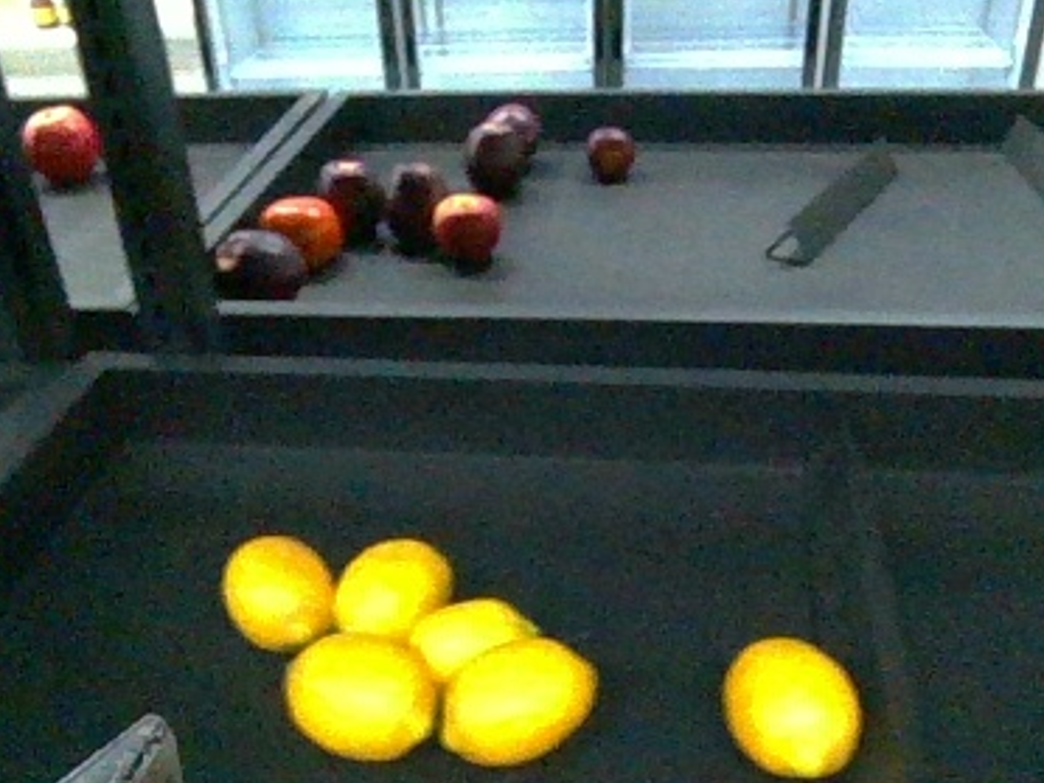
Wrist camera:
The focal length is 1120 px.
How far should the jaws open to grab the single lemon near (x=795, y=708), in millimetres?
75 mm.

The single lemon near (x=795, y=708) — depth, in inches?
23 in.

